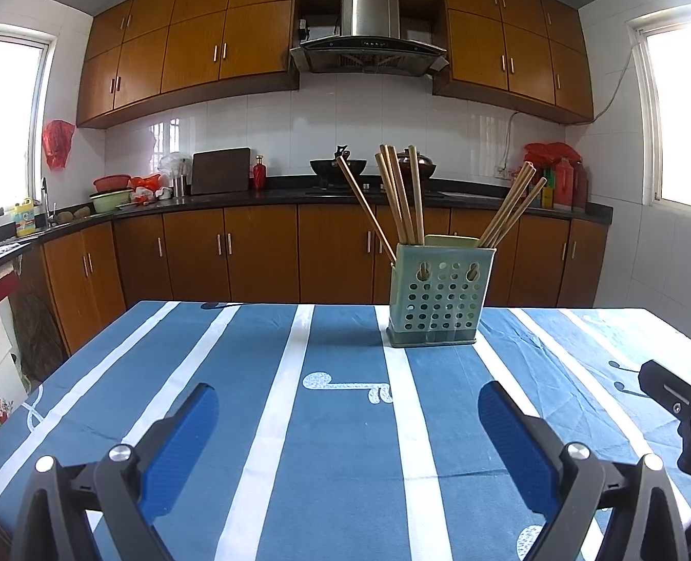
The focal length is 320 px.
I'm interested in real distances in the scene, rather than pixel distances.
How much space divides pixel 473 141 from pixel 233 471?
7.228ft

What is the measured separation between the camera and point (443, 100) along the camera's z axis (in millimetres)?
1787

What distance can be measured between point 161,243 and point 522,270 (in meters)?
1.98

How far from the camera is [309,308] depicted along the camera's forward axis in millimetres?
528

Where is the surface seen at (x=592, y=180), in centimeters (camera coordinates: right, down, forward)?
(167.2, -71.6, 158.0)

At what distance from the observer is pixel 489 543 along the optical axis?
0.470 ft

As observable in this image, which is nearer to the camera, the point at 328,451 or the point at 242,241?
the point at 328,451

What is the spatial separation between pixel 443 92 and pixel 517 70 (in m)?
0.51

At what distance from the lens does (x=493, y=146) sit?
186.9 centimetres

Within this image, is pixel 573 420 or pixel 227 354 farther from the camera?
pixel 227 354

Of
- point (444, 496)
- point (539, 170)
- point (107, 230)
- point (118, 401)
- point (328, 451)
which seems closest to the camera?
point (444, 496)

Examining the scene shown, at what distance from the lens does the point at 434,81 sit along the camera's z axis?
1696 mm

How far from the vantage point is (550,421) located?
0.833 feet

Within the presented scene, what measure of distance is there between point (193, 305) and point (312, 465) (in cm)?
41.0

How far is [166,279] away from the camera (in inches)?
61.56

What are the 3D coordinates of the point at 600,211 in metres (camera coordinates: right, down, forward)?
(1.649, -0.479, 1.515)

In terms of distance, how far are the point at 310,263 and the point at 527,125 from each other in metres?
1.83

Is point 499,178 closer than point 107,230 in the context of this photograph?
No

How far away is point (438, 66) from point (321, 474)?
2017 mm

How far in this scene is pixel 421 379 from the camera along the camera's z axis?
34.2 cm

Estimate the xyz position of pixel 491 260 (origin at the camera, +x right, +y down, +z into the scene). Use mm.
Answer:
(189, -29, 378)

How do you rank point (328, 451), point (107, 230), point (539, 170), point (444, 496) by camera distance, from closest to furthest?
point (444, 496)
point (328, 451)
point (107, 230)
point (539, 170)

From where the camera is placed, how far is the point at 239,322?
18.62 inches
